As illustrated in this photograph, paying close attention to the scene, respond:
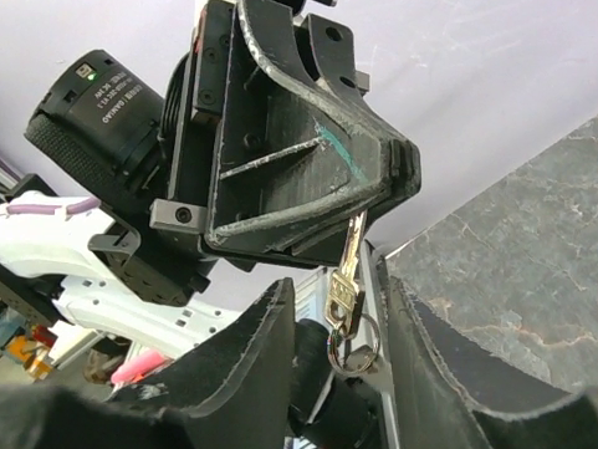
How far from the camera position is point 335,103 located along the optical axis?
0.16 metres

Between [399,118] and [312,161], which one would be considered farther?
[399,118]

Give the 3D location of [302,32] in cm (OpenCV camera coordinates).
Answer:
(0.2, -7.8, 21.9)

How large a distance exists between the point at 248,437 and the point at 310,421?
40.9 centimetres

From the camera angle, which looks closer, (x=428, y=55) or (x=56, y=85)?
(x=56, y=85)

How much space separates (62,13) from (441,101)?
0.46m

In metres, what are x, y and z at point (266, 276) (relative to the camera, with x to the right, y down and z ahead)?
(-0.046, 0.078, 0.809)

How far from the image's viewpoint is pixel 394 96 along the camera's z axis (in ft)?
2.19

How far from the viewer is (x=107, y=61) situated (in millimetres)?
277

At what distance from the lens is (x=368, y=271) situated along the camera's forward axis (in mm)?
702

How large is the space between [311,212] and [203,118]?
3.13 inches

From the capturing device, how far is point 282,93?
196 mm

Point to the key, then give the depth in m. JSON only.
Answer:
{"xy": [348, 266], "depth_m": 0.147}

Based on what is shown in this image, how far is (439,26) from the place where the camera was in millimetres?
625

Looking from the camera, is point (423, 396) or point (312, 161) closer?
point (423, 396)

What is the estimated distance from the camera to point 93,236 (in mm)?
361

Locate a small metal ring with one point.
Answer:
[356,356]

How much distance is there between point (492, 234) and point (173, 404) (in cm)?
56.6

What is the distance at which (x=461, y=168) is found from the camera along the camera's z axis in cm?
71.5
